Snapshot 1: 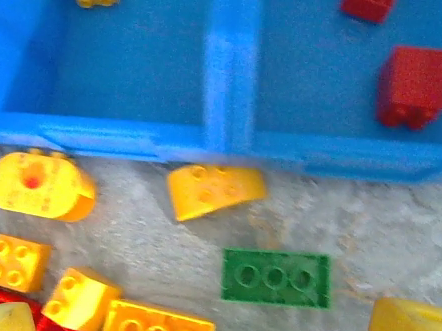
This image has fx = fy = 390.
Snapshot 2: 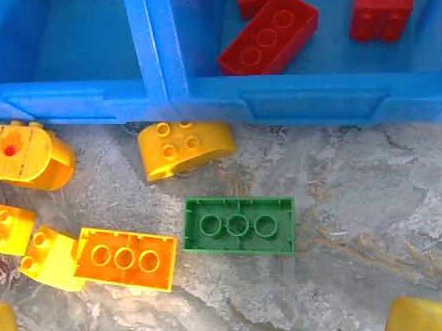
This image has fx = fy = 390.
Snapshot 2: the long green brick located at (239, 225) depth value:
22.9 cm.
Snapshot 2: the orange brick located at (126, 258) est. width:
3.0 cm.
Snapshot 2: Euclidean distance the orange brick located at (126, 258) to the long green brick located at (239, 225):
7.2 cm.
